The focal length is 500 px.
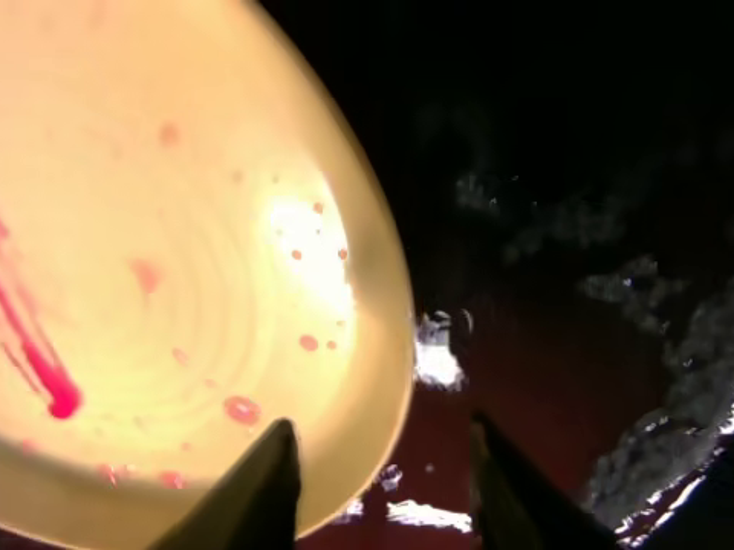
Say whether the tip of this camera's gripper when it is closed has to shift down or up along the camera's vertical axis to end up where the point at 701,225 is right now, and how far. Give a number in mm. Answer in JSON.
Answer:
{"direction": "up", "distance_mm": 45}

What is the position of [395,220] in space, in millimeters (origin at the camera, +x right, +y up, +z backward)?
(6, 12, -111)

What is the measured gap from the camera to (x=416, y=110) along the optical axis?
0.326ft

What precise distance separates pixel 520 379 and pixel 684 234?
5.1 centimetres

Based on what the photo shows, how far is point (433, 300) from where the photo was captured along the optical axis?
0.119m

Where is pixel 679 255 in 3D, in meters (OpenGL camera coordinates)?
(0.067, 0.004, -0.105)

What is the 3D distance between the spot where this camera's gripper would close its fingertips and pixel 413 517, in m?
0.077

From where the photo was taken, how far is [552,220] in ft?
0.347

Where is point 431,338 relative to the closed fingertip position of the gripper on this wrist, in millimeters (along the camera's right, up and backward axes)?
(16, 19, -29)

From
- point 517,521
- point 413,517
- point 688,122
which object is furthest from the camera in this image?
point 413,517

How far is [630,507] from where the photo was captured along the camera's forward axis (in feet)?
0.466

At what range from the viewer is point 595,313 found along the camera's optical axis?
0.377 ft

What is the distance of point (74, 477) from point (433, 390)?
0.127 m

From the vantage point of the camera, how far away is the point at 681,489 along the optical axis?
0.136 metres

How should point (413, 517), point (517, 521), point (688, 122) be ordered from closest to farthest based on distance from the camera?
point (517, 521)
point (688, 122)
point (413, 517)

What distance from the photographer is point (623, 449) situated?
0.133m

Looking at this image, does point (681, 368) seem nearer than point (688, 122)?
No

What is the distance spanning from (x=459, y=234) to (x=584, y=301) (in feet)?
0.109

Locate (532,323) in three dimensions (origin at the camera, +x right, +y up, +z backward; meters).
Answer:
(0.040, -0.012, -0.119)

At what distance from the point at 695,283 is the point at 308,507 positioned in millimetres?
118

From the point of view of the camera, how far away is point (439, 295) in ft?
0.389

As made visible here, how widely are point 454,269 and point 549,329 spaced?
2.8 cm

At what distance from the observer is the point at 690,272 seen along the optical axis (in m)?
0.107

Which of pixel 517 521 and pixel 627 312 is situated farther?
pixel 627 312

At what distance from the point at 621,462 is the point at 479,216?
0.083 meters

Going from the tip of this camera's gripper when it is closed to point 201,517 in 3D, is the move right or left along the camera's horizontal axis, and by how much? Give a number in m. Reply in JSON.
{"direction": "left", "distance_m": 0.020}

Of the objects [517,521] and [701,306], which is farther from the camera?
[701,306]
